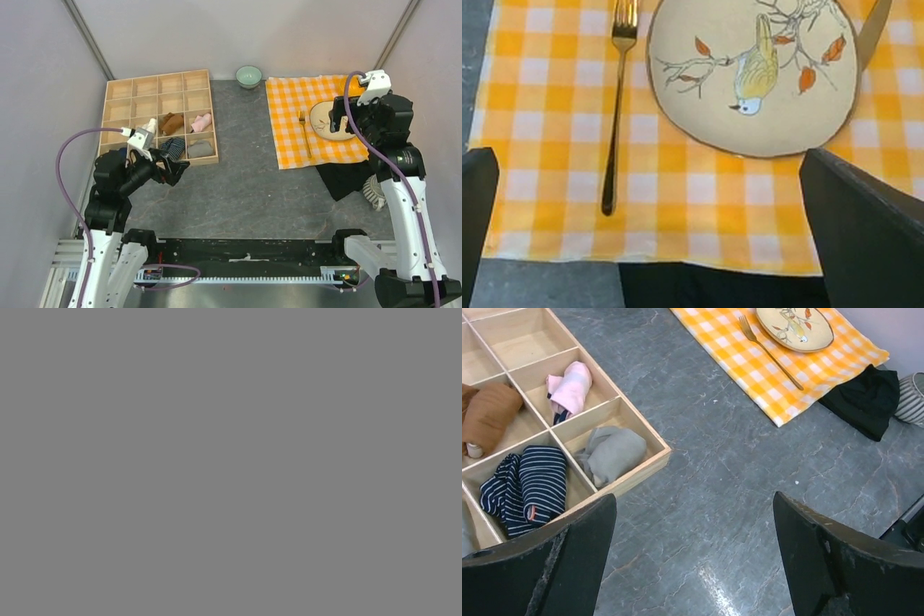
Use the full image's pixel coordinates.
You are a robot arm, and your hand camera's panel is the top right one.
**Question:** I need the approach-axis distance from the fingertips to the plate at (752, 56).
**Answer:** 26.5 centimetres

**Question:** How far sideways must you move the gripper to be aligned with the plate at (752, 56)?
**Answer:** Right: 9.5 centimetres

